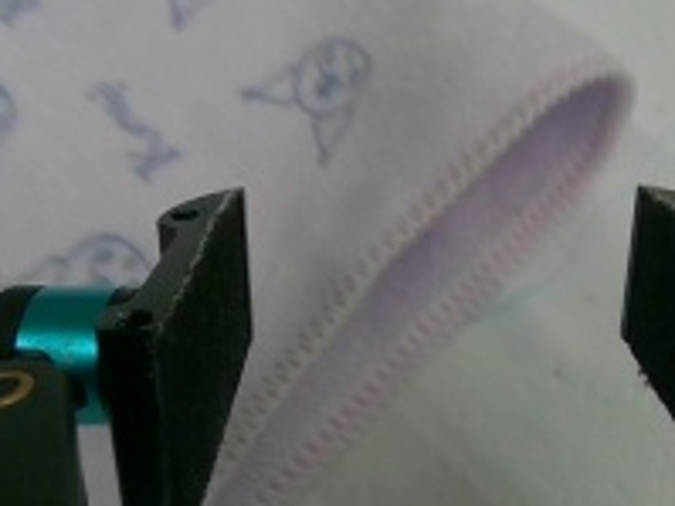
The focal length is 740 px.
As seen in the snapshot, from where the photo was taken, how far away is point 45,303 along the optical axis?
0.273ft

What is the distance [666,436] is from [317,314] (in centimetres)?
6.6

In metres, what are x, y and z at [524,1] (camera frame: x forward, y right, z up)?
(0.159, 0.041, 0.055)

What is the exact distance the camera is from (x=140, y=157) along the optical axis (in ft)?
0.510

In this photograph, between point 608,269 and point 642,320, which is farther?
point 608,269

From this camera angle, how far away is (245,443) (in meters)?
0.132

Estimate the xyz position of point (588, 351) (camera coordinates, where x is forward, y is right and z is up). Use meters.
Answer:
(0.134, 0.046, -0.018)

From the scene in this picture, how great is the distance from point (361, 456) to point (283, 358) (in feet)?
0.074

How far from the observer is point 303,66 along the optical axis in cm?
16.2

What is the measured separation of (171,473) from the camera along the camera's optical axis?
0.074m

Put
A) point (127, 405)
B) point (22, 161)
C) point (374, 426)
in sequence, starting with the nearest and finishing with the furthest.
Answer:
point (127, 405), point (374, 426), point (22, 161)

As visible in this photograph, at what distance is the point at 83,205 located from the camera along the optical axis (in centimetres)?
15.2

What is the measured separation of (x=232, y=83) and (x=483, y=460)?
3.68 inches

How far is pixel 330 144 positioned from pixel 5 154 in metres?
0.070

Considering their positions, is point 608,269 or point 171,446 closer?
point 171,446

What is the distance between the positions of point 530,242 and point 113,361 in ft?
0.309

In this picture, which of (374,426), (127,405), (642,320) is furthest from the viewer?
(374,426)

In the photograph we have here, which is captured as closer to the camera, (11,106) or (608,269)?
(608,269)

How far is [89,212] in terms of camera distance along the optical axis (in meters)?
0.151

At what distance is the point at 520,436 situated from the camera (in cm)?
13.0

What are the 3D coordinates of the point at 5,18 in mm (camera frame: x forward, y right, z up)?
(173, -78, 55)

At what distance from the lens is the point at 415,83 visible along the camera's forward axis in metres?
0.156
